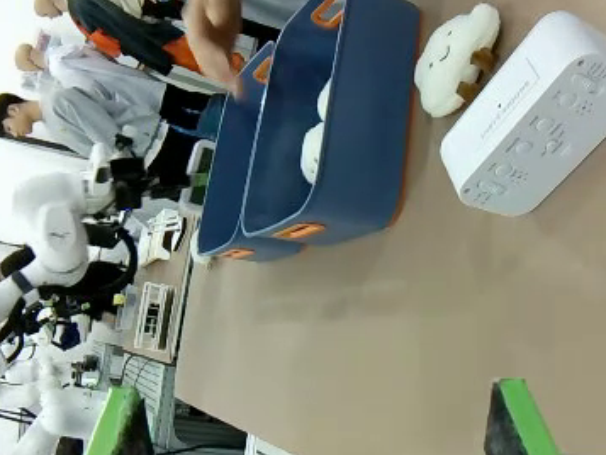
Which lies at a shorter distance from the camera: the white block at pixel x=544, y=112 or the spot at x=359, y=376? the white block at pixel x=544, y=112
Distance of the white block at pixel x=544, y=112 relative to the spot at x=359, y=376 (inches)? 13.0 inches
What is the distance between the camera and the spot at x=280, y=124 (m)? 0.742 meters
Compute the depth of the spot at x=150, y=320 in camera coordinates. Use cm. 224.8 centimeters
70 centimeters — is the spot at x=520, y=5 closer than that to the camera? yep
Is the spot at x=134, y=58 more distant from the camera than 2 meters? yep
